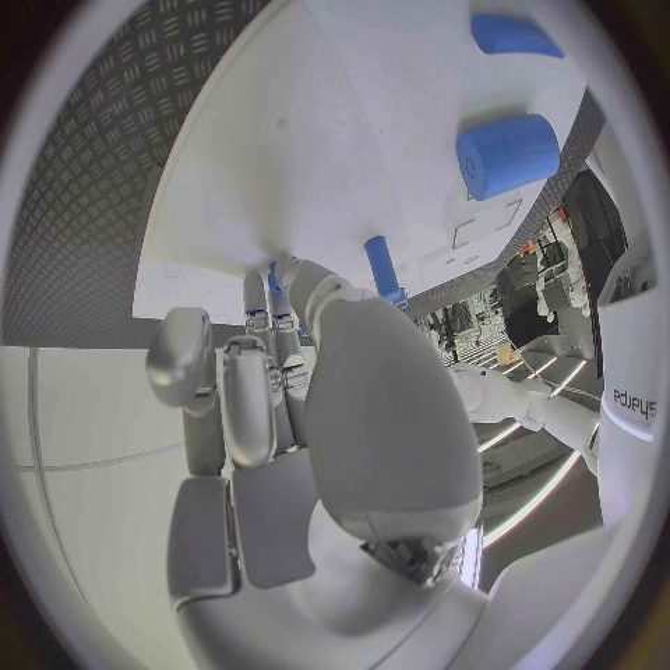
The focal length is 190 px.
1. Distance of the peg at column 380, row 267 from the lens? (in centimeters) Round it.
13
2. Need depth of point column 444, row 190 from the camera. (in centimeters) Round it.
10
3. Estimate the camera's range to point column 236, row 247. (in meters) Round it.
0.11
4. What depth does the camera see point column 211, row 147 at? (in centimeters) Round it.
5
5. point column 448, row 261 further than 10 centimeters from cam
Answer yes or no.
yes
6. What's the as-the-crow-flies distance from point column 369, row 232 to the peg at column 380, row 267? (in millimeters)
29
